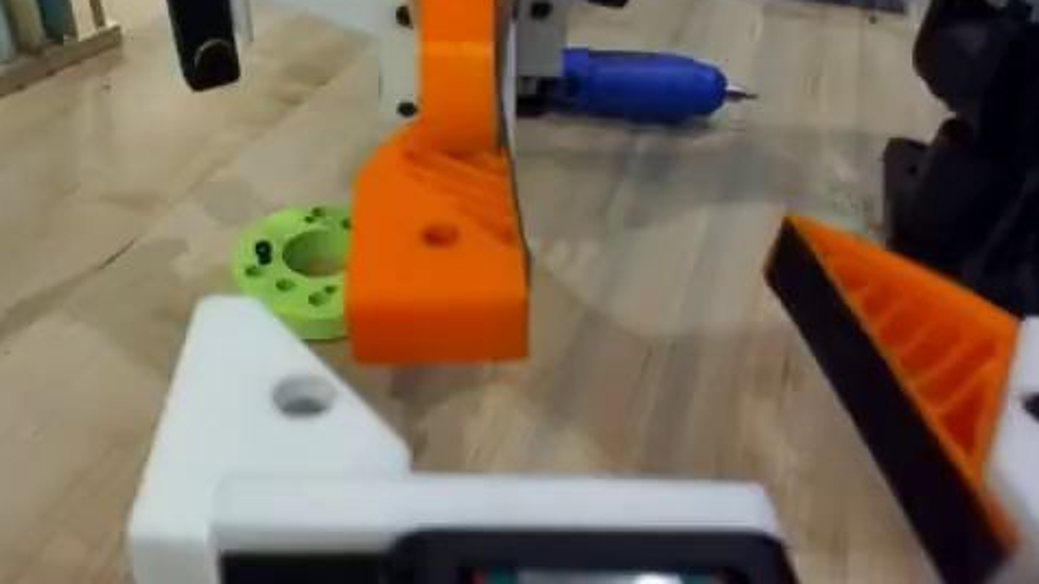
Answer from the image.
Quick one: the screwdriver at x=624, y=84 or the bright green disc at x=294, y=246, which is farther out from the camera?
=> That's the screwdriver.
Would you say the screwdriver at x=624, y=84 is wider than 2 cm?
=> Yes.
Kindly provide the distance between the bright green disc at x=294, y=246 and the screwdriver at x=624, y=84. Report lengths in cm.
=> Close to 26.7 cm.
